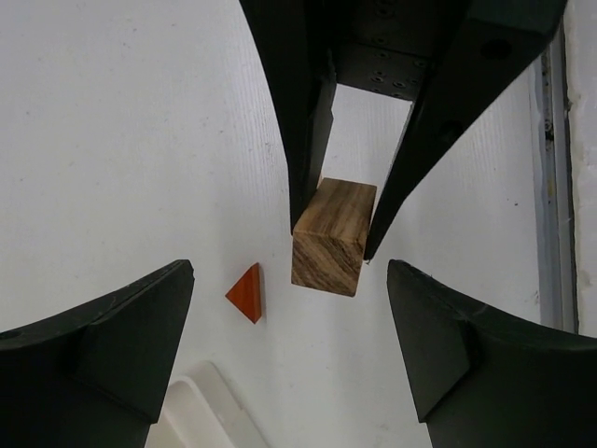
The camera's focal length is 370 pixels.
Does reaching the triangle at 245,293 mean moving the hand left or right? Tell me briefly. My answer: left.
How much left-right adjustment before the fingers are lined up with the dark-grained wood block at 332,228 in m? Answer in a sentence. My estimate is 0.019 m to the right.
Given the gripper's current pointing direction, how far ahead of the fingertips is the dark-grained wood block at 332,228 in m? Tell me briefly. Roughly 0.016 m ahead of the tips.
